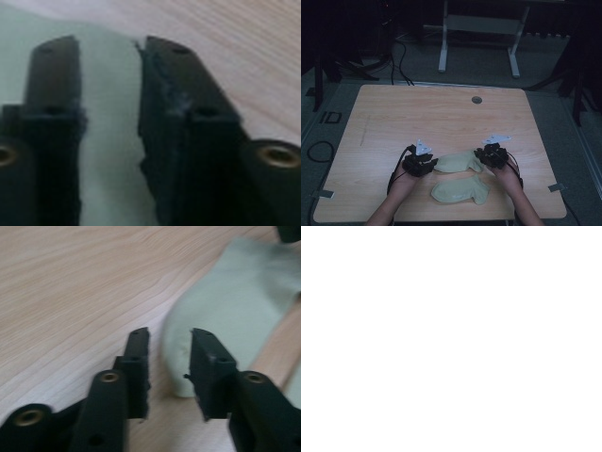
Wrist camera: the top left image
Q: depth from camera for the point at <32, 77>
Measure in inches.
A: Close to 3.4 in.
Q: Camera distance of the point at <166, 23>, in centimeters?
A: Roughly 15.6 cm.
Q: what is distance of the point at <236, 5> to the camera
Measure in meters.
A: It's about 0.161 m away.
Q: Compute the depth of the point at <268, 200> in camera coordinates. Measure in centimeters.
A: Depth: 6.7 cm.
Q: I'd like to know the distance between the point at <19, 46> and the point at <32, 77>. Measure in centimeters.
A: My estimate is 5.9 cm.
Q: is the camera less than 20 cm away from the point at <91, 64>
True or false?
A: true
